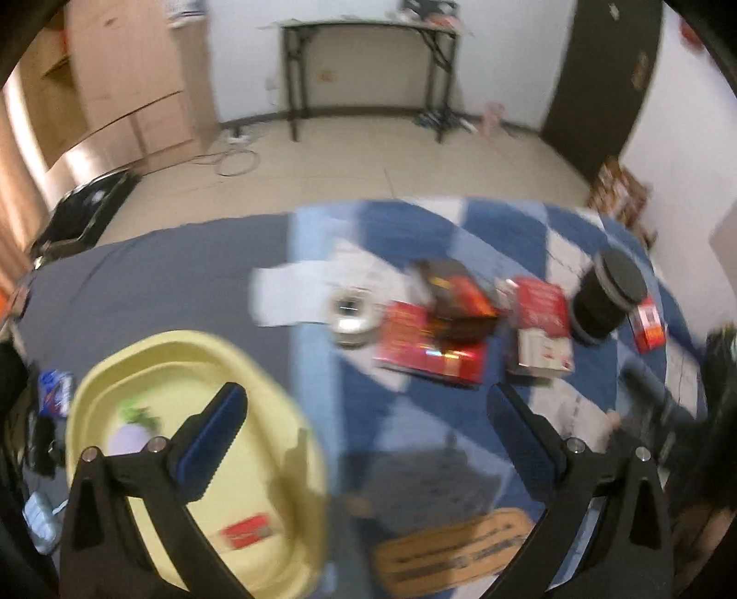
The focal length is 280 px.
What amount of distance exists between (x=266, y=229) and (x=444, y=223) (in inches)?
8.26

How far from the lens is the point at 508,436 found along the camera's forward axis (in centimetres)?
8.1

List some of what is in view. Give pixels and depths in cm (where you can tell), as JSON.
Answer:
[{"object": "pale round pouch", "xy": [127, 438]}, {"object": "blue checked cloth", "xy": [415, 406], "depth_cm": 21.8}, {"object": "red lighter", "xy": [247, 537], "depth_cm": 14.7}, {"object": "yellow basin", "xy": [295, 415], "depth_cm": 19.0}]

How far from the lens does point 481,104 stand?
144.0 centimetres

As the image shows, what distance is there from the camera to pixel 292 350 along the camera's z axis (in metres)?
0.241

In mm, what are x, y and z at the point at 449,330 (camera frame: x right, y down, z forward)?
(65, 14, 192)

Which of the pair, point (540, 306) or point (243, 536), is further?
point (540, 306)

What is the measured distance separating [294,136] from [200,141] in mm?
558

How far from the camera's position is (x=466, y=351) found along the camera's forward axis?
8.46 inches

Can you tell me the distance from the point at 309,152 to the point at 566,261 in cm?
131.3

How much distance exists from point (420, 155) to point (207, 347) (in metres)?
1.413

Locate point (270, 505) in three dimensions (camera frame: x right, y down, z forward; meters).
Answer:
(-0.070, 0.154, 0.173)

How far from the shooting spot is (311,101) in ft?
4.632

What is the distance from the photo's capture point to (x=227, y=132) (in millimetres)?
1418

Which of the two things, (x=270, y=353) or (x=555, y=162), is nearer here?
(x=270, y=353)

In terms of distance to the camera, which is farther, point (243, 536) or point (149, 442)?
point (243, 536)

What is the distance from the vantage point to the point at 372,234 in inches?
11.63

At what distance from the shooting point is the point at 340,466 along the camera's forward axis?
0.640 ft
